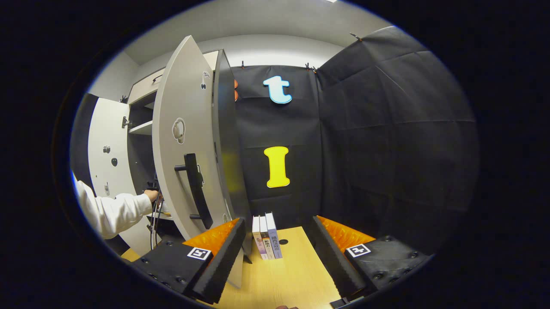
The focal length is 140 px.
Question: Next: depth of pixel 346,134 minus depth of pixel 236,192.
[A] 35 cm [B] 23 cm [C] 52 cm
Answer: B

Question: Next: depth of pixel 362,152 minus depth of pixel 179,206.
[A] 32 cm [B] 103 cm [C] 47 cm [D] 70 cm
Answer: C

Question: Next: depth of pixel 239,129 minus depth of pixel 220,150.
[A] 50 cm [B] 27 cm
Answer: A

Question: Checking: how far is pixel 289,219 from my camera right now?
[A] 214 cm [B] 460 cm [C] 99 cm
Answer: C

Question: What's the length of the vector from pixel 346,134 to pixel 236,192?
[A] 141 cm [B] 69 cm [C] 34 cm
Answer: B

